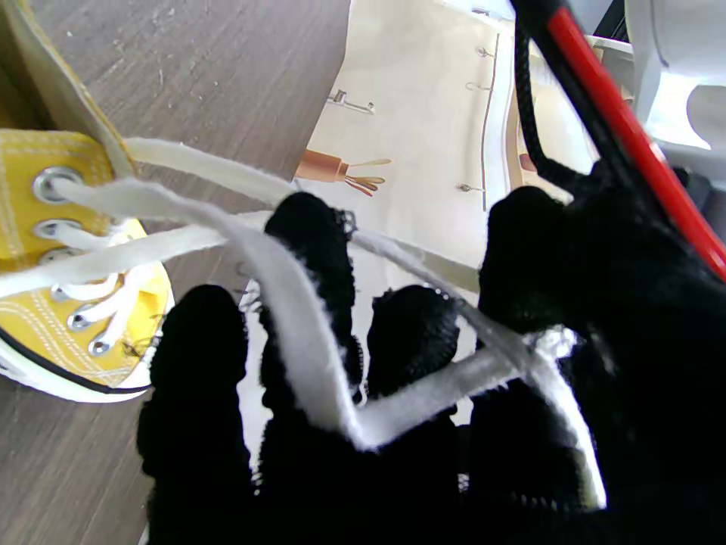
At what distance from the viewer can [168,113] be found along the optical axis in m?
0.28

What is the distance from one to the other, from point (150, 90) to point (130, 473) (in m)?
0.29

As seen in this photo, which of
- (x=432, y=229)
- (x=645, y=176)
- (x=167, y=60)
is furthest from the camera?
(x=432, y=229)

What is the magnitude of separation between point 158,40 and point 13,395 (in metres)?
0.21

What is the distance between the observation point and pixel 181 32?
0.28 m

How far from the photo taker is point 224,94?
1.209 feet

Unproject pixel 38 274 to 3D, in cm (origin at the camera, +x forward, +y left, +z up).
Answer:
(12.0, 9.5, -0.1)

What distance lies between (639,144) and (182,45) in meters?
0.29

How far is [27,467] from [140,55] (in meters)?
0.23

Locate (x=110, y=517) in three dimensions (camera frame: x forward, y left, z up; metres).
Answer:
(0.311, 0.193, -0.187)

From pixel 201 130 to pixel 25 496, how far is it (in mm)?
267

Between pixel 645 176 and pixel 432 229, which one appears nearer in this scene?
pixel 645 176

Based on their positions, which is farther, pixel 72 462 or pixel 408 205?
pixel 408 205

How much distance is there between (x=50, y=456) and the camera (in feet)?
0.73

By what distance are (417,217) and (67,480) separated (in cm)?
50.5

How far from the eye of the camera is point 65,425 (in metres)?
0.23

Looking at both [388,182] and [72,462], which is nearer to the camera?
[72,462]

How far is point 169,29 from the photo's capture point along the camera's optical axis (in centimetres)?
25.9

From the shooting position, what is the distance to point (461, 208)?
645 millimetres

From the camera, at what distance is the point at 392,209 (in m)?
0.63

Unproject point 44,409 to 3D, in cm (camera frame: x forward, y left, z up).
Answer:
(21.0, 16.4, -7.1)

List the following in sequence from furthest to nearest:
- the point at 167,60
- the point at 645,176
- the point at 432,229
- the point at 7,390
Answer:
the point at 432,229 → the point at 167,60 → the point at 7,390 → the point at 645,176

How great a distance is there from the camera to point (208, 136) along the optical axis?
1.161 ft
